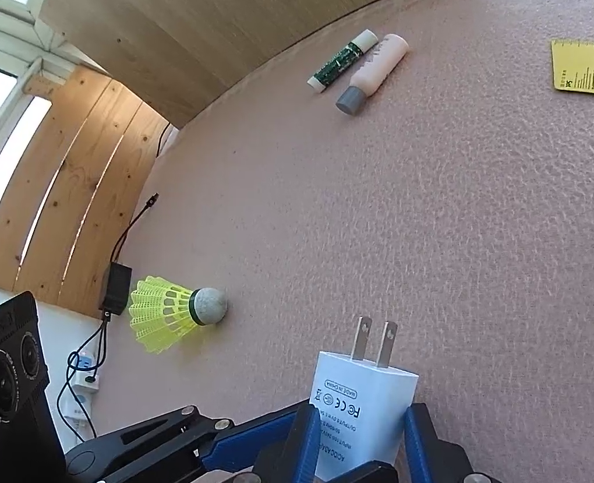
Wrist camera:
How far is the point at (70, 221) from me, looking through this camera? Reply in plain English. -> Maybe 570 millimeters.
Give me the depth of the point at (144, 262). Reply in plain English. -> 473 millimeters or so.
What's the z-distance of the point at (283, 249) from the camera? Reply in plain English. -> Around 238 millimeters.
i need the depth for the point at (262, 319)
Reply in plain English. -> 225 millimeters or so.
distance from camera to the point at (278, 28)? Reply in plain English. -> About 404 millimeters.
